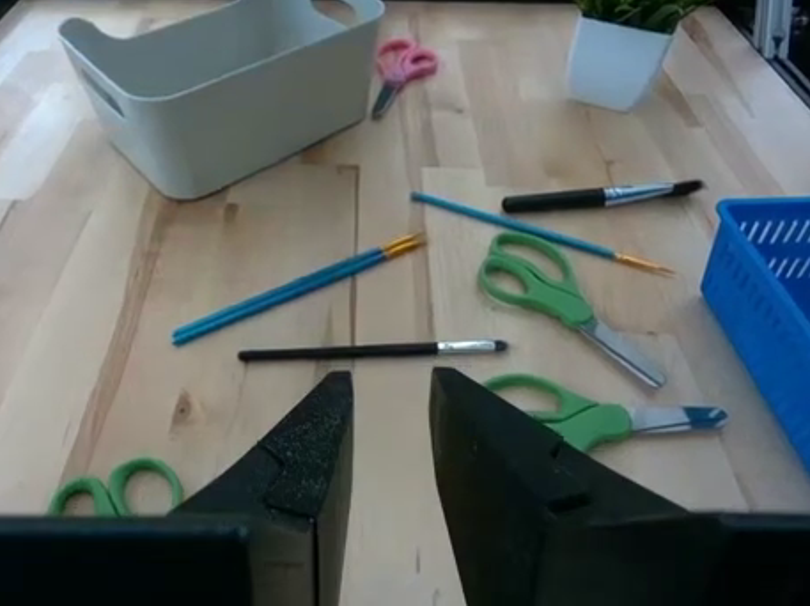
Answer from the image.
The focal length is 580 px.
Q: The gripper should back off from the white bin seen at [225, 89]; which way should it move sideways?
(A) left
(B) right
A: B
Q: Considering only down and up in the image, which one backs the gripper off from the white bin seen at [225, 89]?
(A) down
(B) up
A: A
